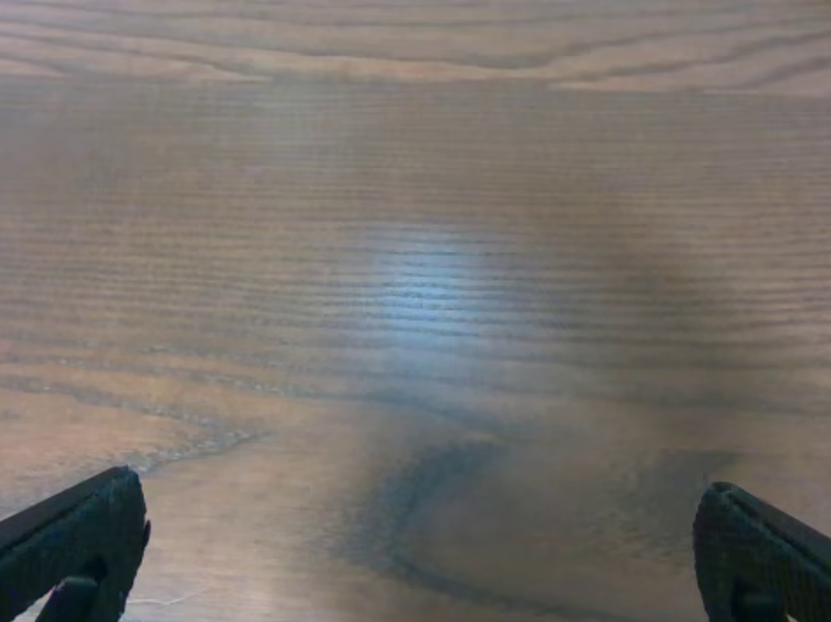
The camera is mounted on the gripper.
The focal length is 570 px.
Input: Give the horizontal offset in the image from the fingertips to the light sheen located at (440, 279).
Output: Should be 0.8cm to the right.
